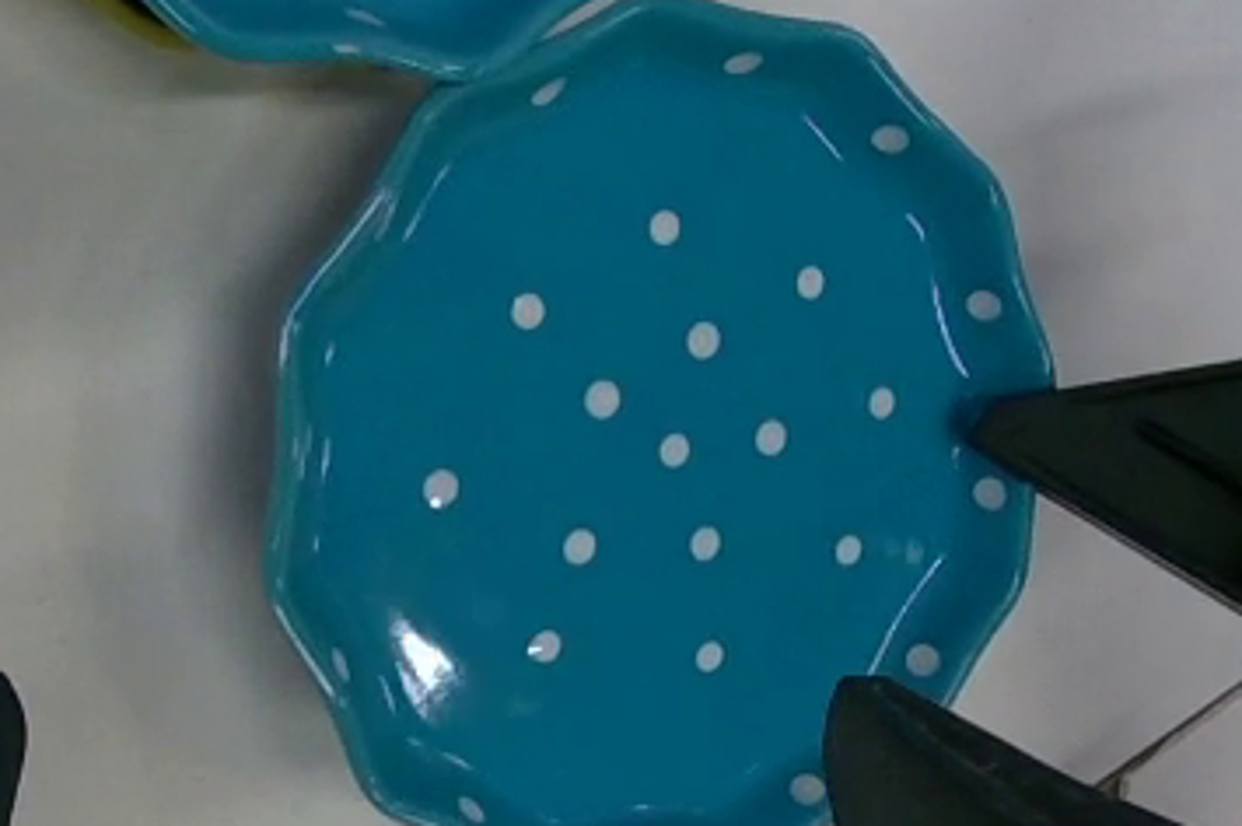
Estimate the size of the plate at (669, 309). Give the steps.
True size: about 18.9 cm
Opposite edges: (414, 823), (896, 77)
Size in pixels = sqrt((896 - 414)^2 + (823 - 77)^2) = 888 px
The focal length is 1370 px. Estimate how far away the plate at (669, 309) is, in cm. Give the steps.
Distance from the camera = focal length * true size / size in pixels = 1370 * 18.9 / 888 = 29.2 cm
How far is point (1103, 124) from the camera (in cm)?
47.3
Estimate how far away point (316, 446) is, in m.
0.27
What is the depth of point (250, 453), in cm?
29.1
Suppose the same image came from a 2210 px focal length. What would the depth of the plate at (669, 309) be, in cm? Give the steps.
Distance from the camera = focal length * true size / size in pixels = 2210 * 18.9 / 888 = 47.0 cm
